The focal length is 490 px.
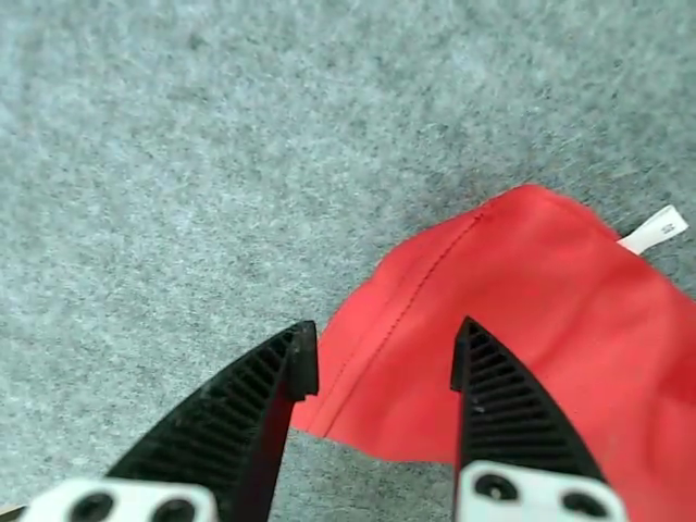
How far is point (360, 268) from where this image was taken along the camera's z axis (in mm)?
167

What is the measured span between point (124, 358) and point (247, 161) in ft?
0.325

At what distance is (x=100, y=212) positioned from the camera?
162 mm

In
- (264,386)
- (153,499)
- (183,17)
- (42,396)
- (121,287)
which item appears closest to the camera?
(153,499)

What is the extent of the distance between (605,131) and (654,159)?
0.018m

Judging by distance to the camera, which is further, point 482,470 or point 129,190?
point 129,190

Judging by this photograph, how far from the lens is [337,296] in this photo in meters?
0.174

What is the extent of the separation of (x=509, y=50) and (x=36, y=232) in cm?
15.8

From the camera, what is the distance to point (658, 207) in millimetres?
152

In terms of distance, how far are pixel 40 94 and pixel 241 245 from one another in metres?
0.072

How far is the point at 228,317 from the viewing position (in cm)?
18.1

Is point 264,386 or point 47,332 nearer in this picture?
point 264,386

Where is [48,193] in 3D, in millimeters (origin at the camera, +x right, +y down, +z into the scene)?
(-92, -20, 159)

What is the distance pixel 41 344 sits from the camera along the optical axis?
19.2cm

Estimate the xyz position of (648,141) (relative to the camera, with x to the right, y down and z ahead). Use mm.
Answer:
(90, -33, 142)

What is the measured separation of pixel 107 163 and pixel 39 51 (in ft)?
0.113

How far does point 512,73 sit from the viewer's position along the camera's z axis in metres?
0.135

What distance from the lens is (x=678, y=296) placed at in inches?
6.39

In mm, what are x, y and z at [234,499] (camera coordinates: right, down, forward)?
(-16, 38, 78)

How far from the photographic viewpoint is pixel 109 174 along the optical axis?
15.5 cm

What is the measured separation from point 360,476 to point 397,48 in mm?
180

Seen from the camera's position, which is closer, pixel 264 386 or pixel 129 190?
pixel 264 386

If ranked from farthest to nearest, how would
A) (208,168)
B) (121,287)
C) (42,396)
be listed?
1. (42,396)
2. (121,287)
3. (208,168)
